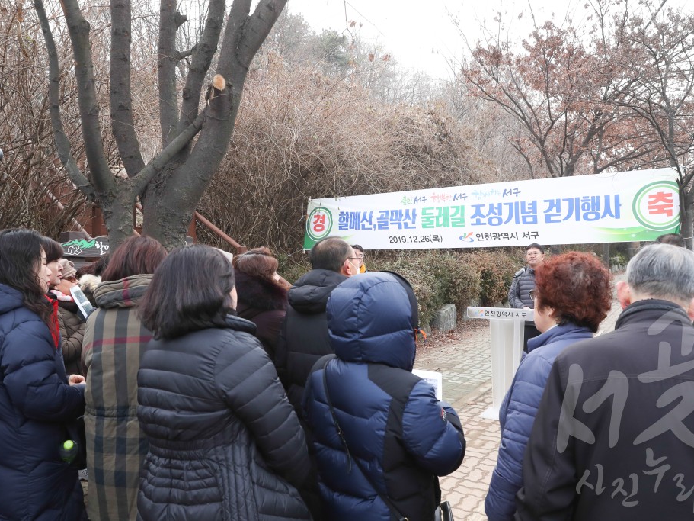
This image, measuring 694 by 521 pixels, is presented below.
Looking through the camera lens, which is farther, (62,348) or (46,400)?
(62,348)

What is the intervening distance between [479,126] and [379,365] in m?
17.6

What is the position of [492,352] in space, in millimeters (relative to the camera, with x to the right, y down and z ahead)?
(1484, 940, 5320)

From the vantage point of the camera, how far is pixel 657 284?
1.63m

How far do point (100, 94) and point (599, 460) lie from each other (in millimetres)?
7233

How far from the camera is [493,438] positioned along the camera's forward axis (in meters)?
4.81

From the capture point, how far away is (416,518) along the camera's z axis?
182cm

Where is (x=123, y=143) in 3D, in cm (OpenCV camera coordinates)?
(-181, -94, 419)

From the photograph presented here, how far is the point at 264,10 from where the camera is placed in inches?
158

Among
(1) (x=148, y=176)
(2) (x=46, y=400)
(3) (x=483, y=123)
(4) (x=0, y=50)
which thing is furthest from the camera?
(3) (x=483, y=123)

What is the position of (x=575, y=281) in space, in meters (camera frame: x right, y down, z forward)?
(0.88, 0.08, 2.01)

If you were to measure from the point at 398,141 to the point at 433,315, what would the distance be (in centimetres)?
450

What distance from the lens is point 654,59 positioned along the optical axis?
295 inches

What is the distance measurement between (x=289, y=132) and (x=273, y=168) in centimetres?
72

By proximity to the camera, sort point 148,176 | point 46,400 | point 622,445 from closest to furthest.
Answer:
point 622,445
point 46,400
point 148,176

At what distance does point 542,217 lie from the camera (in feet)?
22.0

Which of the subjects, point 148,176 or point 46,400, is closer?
point 46,400

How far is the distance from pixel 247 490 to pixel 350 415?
16.6 inches

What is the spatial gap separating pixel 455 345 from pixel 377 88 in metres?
16.2

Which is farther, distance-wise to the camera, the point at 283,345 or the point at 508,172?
the point at 508,172

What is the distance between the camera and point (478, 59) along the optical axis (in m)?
10.2

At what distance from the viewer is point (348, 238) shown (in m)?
8.84

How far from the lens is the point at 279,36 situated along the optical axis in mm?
20127
